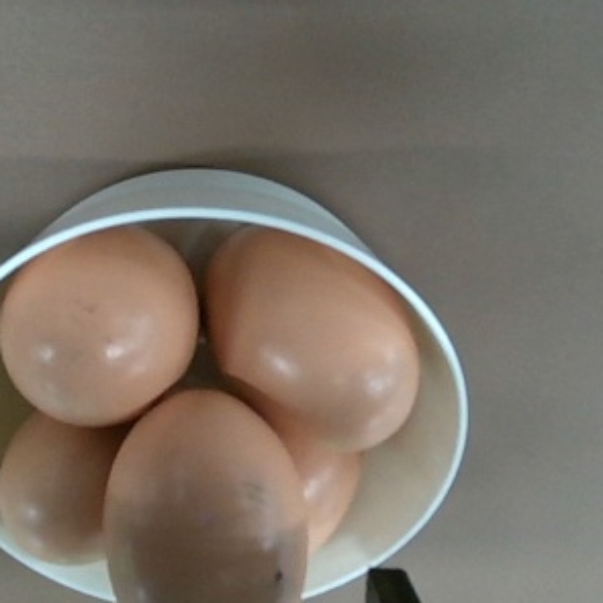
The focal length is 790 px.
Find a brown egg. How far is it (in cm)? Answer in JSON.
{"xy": [99, 315], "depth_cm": 15.8}
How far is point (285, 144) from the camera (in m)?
0.188
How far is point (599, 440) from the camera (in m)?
0.242
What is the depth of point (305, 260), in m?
0.166
